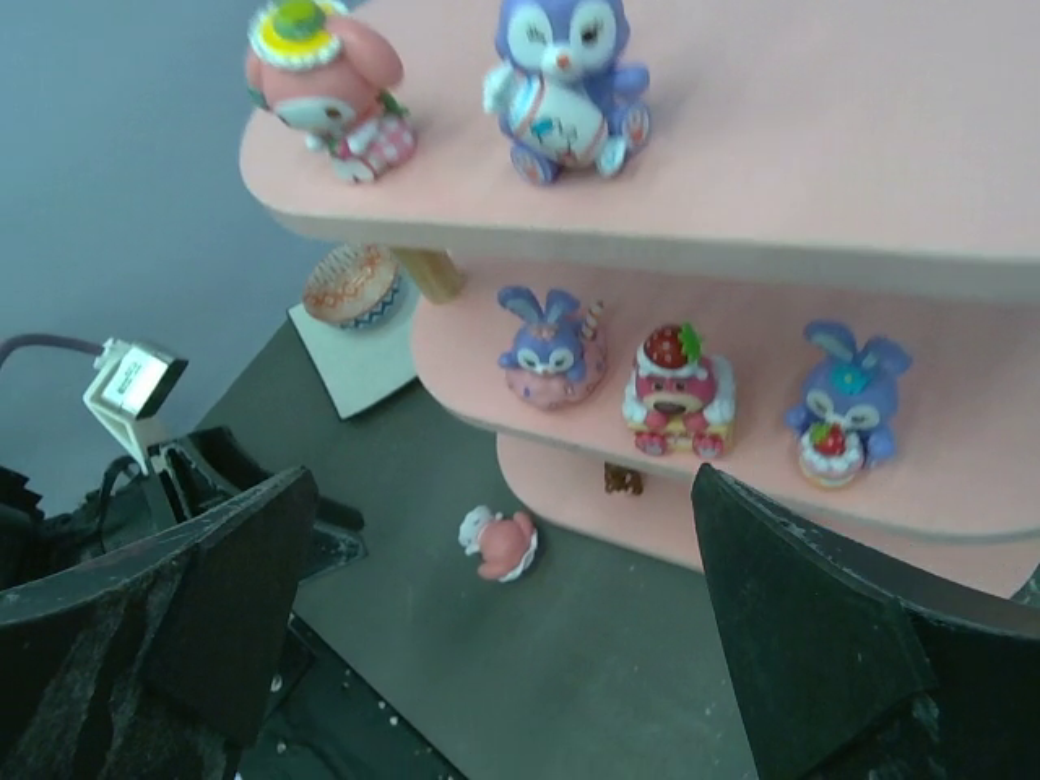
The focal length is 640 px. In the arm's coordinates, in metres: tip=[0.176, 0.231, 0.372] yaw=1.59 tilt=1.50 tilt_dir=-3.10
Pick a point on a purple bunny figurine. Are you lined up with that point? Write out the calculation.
Purple bunny figurine: pixel (569, 106)
Where the gripper would land if lowered straight down: (691, 717)
Offset right in the image ≈ 0.029 m, ignoring height (the point only appears left of the landing spot because of the viewpoint)
Offset up in the image ≈ 0.099 m
Image right, in the arm's axes = (cos(yaw), sin(yaw)) = (cos(1.59), sin(1.59)) = (-0.019, 1.000)
Image up, in the arm's axes = (-sin(yaw), cos(yaw)) = (-1.000, -0.019)
Move = offset right · image right + offset up · image up = 0.029 · (-0.019, 1.000) + 0.099 · (-1.000, -0.019) = (-0.100, 0.027) m
Goal = tip + move = (0.176, 0.231) + (-0.100, 0.027) = (0.076, 0.258) m
Distance to move = √((-0.100)² + 0.027²) = 0.104 m
Lined up (within 0.02 m)? 0.104 ≥ 0.02, so no
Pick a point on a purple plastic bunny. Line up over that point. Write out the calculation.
Purple plastic bunny: pixel (850, 390)
Where the gripper would land if lowered straight down: (691, 717)
Offset right in the image ≈ 0.104 m
Offset up in the image ≈ 0.077 m
Image right, in the arm's axes = (cos(yaw), sin(yaw)) = (cos(1.59), sin(1.59)) = (-0.019, 1.000)
Image up, in the arm's axes = (-sin(yaw), cos(yaw)) = (-1.000, -0.019)
Move = offset right · image right + offset up · image up = 0.104 · (-0.019, 1.000) + 0.077 · (-1.000, -0.019) = (-0.079, 0.103) m
Goal = tip + move = (0.176, 0.231) + (-0.079, 0.103) = (0.097, 0.334) m
Distance to move = √((-0.079)² + 0.103²) = 0.130 m
Already lined up (within 0.02 m)? 0.130 ≥ 0.02, so no
